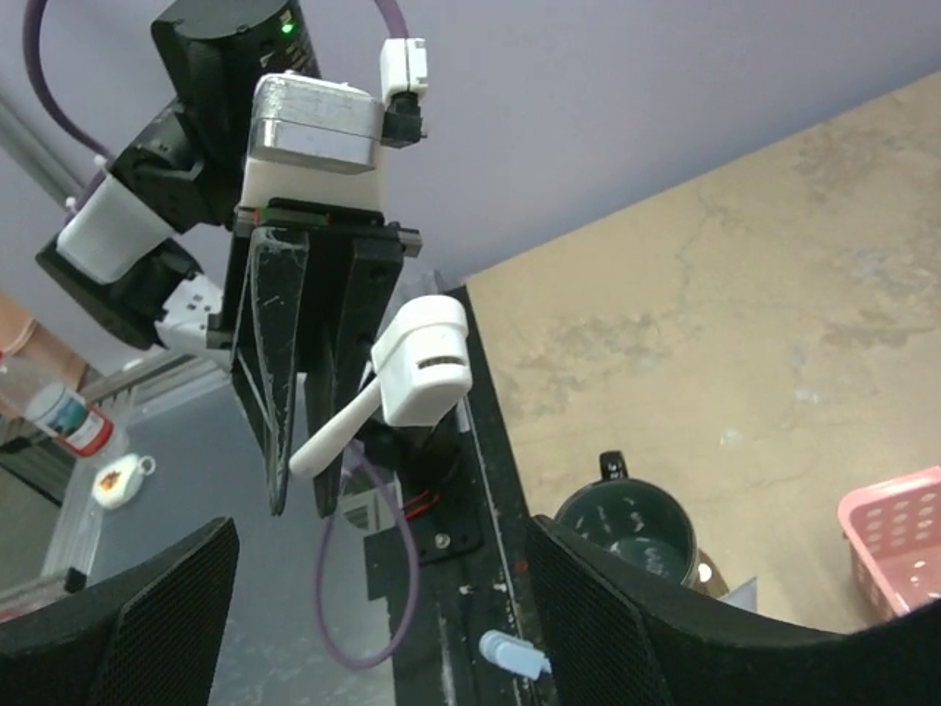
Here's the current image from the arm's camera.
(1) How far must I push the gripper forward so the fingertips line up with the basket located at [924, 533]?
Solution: About 13.8 centimeters
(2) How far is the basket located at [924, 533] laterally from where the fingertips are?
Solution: 34.6 centimeters to the right
